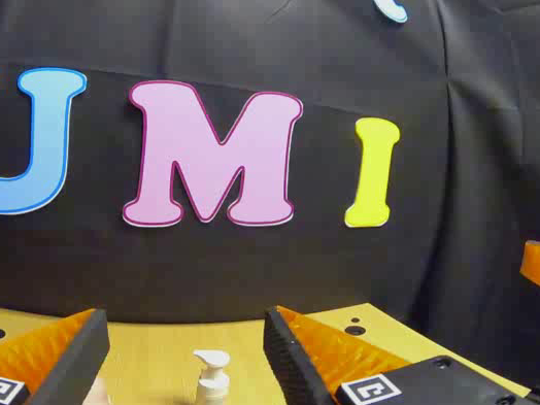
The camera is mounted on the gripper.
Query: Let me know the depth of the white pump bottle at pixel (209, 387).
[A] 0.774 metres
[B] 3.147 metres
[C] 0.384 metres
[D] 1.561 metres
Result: C
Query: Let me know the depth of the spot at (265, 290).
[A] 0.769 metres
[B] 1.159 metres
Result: A
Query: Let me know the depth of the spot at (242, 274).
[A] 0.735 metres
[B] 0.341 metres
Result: A
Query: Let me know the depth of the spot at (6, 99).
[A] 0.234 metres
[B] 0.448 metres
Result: B
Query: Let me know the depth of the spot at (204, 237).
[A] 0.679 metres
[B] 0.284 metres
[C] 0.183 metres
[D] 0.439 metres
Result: A
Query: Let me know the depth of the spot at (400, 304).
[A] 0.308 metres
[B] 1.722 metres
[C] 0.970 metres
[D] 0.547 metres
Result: C
